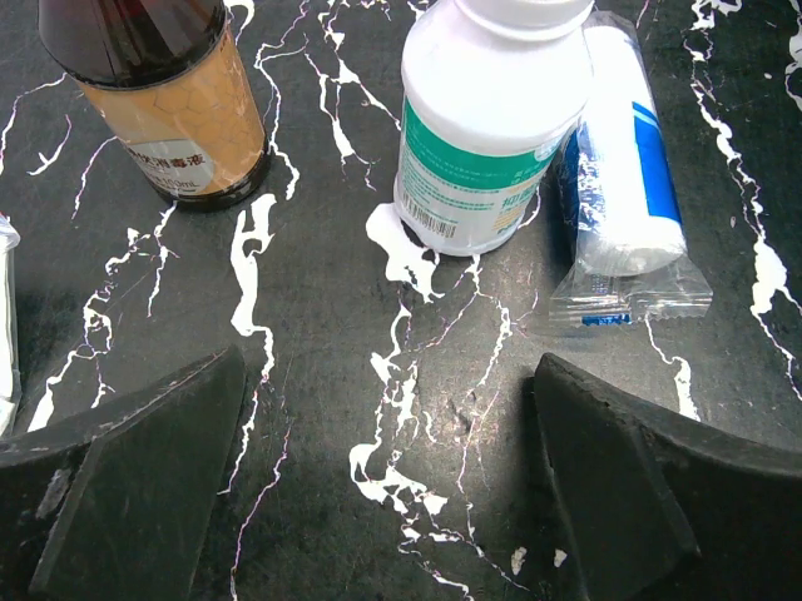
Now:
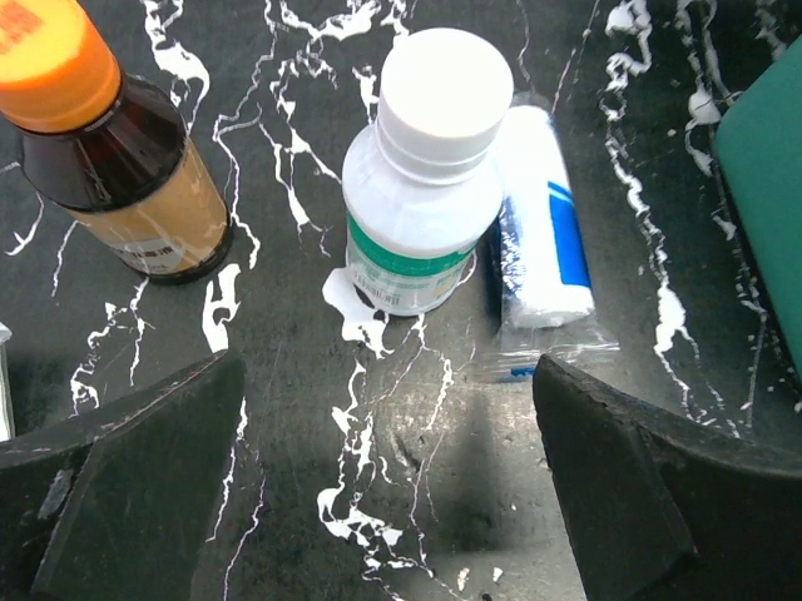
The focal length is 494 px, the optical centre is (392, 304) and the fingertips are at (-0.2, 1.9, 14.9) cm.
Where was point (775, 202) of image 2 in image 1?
out of view
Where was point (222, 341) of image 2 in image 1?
[251, 274]
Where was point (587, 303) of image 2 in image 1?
[678, 240]
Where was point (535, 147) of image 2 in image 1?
[618, 67]
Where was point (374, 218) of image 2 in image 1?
[439, 100]
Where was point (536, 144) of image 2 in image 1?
[620, 64]
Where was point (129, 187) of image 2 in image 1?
[157, 52]
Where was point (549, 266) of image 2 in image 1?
[634, 195]
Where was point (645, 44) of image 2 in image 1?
out of view
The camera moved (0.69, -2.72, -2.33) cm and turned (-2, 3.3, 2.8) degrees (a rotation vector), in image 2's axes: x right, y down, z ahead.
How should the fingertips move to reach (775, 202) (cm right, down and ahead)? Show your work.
In image 1: out of view, so can't triangulate
Estimated depth ≈ 19.1 cm
Right of the camera ≈ 15.1 cm
Down from the camera ≈ -4.0 cm
Offset = (right, down, depth) - fingertips = (15.1, -4.0, 19.1) - (-0.2, 1.9, 14.9) = (15.3, -5.9, 4.2) cm
Between the fingers? no
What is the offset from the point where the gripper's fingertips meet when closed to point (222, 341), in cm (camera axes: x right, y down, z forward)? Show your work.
In image 1: (251, 274)
Lens distortion: small
Corrected for the turn = (251, 274) rotated by (2, -3.3, -2.8) degrees = (218, 264)
Parallax in y = 264 - 341 = -77 px
Pixels from centre = 264 - 304 = -40 px
Depth = (focal length · move down - pixels from centre · move ahead) / parallax = (494 · (-2.72) - (-40) · (-2.33)) / (-77) = (-1343.68 - 93.2) / (-77) = -1436.88 / (-77) = 18.7 cm
Right of the camera = (x - centre x) · depth / focal length = (222 - 392) · 18.7 / 494 = -6.4 cm
Down from the camera = (y - centre y) · depth / focal length = (341 - 304) · 18.7 / 494 = 1.4 cm
Offset = (right, down, depth) - fingertips = (-6.4, 1.4, 18.7) - (-0.2, 1.9, 14.9) = (-6.2, -0.5, 3.8) cm
Between the fingers? no
